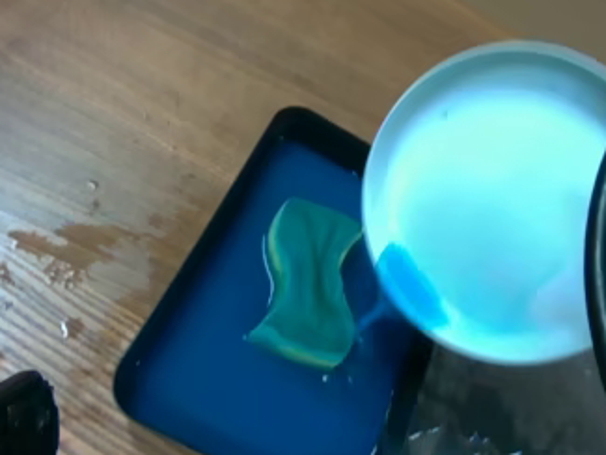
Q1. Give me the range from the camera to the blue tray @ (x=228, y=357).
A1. approx. 42.9 cm

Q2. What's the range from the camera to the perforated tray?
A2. not in the image

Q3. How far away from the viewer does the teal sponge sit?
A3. approx. 43.8 cm

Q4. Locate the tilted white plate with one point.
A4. (x=496, y=207)

